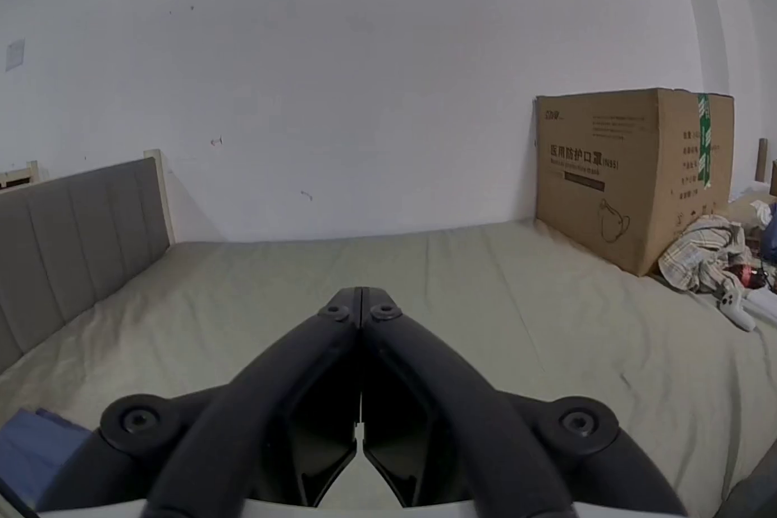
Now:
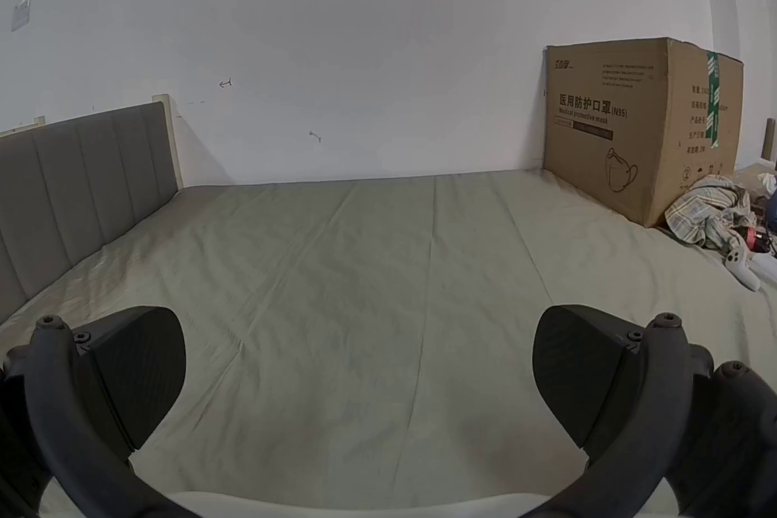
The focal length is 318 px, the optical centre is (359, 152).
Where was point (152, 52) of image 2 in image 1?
[144, 105]
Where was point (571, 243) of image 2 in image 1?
[563, 301]
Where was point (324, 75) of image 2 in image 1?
[314, 134]
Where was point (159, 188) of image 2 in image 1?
[151, 245]
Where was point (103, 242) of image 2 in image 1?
[95, 299]
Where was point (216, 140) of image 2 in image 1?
[208, 196]
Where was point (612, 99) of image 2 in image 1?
[603, 150]
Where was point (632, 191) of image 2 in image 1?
[625, 242]
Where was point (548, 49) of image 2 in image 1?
[537, 99]
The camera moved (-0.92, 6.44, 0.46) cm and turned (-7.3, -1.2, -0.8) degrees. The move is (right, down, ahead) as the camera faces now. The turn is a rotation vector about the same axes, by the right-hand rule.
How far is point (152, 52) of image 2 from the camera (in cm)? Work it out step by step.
Match in image 1: (144, 105)
Lens distortion: too large to triangulate
Estimated depth ~ 107.5 cm
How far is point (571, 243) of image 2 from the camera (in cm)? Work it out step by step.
Match in image 1: (563, 301)
Lens distortion: too large to triangulate
Estimated depth ~ 60.4 cm
